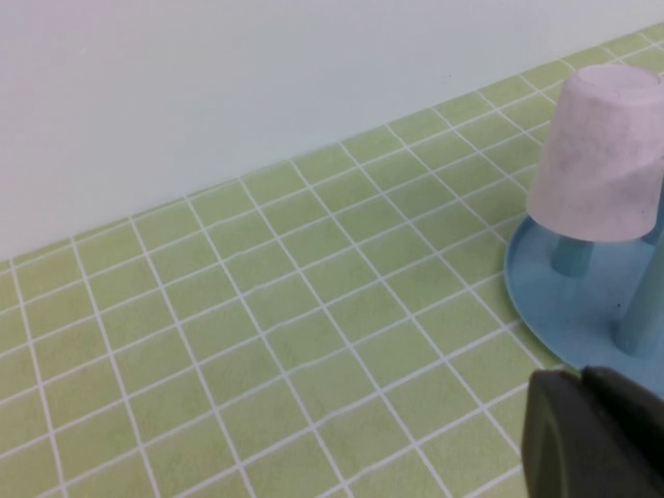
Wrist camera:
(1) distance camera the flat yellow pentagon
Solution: no flat yellow pentagon visible
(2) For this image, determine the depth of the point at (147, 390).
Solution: 462 millimeters
